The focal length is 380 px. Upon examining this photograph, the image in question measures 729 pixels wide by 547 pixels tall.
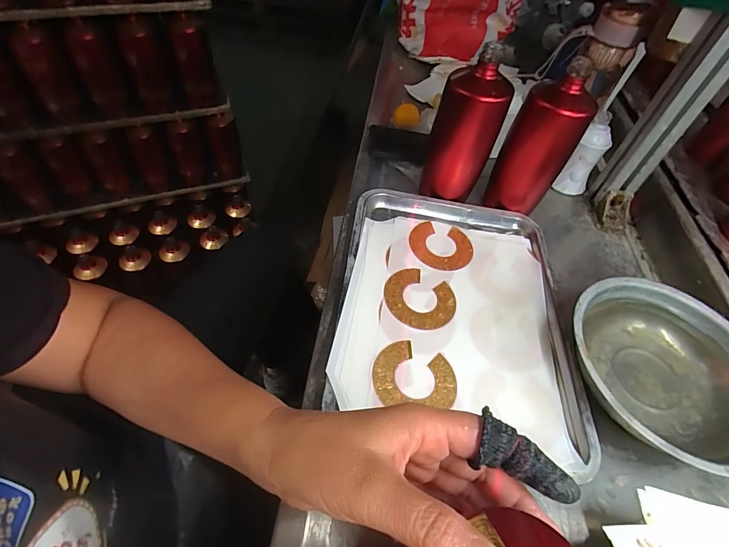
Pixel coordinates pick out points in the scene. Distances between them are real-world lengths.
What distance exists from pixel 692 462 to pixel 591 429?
0.073 meters

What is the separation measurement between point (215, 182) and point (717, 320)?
1.114 meters

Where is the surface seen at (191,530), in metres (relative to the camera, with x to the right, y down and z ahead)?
(-0.174, 0.259, 0.383)

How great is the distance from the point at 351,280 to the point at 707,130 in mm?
705

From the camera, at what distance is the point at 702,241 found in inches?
21.48

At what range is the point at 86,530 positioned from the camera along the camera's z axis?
239mm

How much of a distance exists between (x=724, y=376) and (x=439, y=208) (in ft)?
1.204

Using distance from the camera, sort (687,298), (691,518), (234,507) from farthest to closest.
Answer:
(687,298), (234,507), (691,518)

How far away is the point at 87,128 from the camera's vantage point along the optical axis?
34.94 inches

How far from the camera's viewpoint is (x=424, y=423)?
0.659 feet

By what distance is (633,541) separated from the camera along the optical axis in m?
0.280

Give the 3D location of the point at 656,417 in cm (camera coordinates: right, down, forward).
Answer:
(29.5, 14.5, 39.6)

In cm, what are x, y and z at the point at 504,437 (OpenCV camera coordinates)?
(7.2, 8.4, 20.0)

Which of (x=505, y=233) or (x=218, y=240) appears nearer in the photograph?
(x=505, y=233)

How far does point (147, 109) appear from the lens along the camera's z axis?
2.958ft

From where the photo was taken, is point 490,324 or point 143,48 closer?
point 490,324

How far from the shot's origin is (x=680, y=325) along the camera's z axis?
0.440m

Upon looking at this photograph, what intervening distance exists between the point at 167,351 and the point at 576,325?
38.0 centimetres

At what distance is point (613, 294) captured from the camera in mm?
451

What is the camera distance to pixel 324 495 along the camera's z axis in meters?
0.173

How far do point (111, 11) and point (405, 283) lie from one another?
80.7cm

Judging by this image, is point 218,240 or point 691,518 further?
point 218,240

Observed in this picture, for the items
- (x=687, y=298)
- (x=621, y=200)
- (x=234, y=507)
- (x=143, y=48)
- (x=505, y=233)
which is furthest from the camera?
(x=143, y=48)
